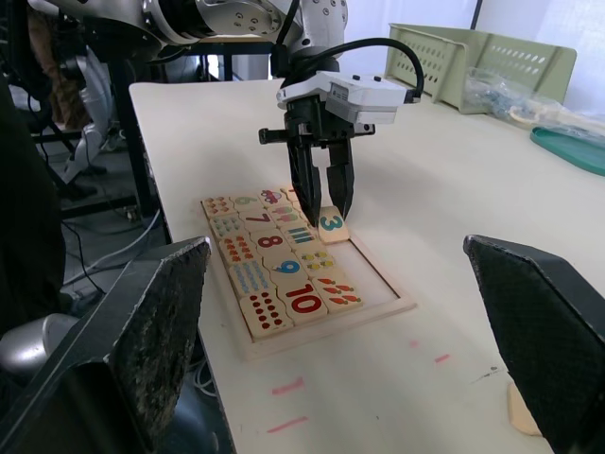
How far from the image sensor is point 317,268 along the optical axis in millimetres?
289

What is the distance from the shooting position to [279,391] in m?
0.21

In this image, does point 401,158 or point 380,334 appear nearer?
point 380,334

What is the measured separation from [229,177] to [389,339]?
260 mm

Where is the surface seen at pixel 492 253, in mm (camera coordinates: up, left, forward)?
(-7, -46, 86)

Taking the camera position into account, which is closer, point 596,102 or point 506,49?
point 596,102

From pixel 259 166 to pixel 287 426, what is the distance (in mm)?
310

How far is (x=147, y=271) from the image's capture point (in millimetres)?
71

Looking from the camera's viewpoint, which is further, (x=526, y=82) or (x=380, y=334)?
(x=526, y=82)

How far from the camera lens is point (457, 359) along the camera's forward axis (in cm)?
22.7

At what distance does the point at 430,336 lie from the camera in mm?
242

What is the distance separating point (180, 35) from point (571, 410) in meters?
0.38

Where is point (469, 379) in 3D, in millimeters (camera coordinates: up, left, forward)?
(-94, -101, 216)

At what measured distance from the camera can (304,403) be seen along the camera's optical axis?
201 millimetres

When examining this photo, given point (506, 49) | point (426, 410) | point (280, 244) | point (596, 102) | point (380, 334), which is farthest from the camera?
point (506, 49)

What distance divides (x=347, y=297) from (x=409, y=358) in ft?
0.20

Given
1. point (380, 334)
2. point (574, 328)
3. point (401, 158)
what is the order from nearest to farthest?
point (574, 328) → point (380, 334) → point (401, 158)

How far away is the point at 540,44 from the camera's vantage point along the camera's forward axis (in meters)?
0.73

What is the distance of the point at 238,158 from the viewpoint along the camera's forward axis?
459mm

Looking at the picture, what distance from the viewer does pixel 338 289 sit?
27.0 cm

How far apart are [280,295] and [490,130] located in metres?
0.51

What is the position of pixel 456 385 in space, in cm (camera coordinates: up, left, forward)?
(-9.5, -9.1, 21.2)

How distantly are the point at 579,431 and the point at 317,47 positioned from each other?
0.957ft
